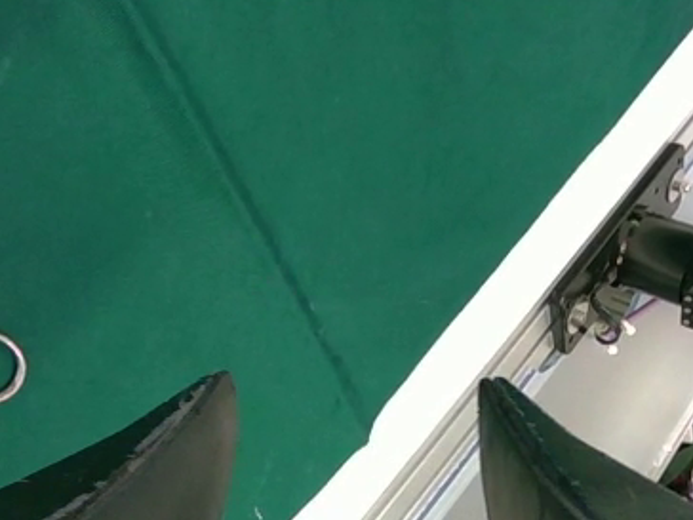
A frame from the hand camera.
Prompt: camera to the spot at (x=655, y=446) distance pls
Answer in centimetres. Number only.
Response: 90.9

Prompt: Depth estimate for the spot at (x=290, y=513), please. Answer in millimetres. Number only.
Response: 373

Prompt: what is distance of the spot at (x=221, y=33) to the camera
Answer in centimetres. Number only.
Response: 25.7

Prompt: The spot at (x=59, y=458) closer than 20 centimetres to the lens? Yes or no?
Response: no

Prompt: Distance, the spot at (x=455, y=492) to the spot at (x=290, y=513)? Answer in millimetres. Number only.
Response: 179

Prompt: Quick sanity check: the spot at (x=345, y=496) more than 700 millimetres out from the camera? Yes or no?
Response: no

